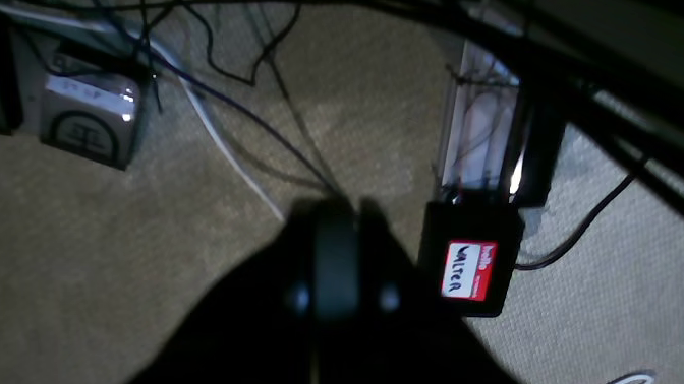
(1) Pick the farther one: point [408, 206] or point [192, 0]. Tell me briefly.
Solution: Farther: point [408, 206]
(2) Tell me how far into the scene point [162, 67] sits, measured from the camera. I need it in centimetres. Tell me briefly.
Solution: Around 57.2 centimetres.
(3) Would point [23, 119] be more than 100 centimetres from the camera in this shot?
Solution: No.
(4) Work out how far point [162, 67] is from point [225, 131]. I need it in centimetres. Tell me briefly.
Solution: About 8.8 centimetres.
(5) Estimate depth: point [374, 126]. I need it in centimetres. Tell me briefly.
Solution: It's 59.6 centimetres away.
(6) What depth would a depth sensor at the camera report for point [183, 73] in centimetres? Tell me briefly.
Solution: Around 57.5 centimetres.
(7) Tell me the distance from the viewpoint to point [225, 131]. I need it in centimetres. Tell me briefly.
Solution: About 60.3 centimetres from the camera.
